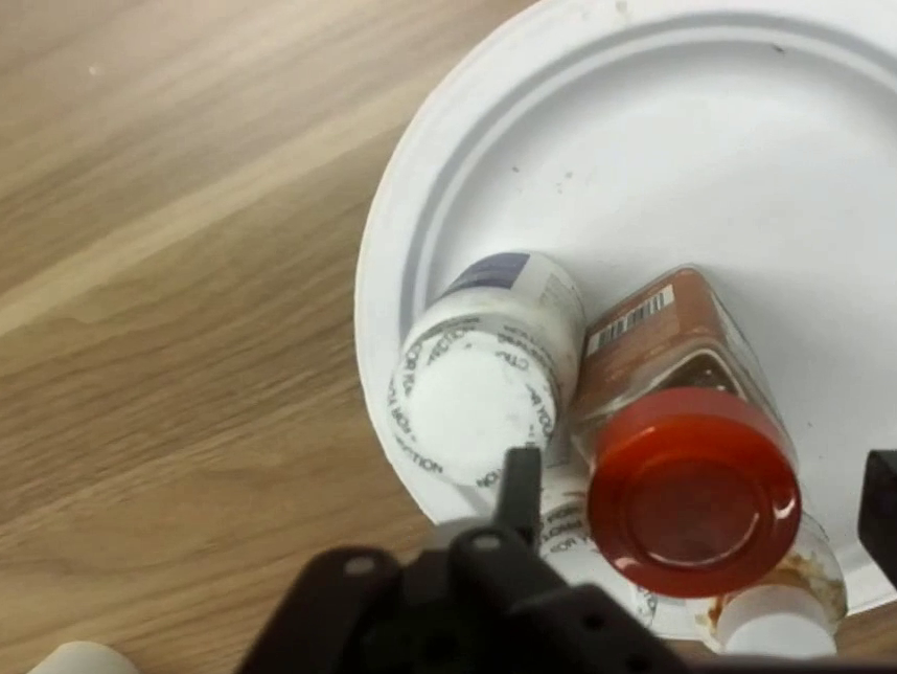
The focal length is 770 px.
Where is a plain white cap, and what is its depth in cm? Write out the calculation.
Position in the image: (772, 621)
Endpoints: (720, 616), (828, 624)
Size in pixels = sqrt((828 - 720)^2 + (624 - 616)^2) = 108 px
Physical size: about 2.5 cm
Distance from the camera = focal length * physical size / size in pixels = 770 * 2.5 / 108 = 17.8 cm
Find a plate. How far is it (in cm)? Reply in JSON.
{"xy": [808, 144], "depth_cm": 22.4}
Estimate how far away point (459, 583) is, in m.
0.114
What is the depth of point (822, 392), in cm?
25.5
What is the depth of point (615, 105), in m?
0.224
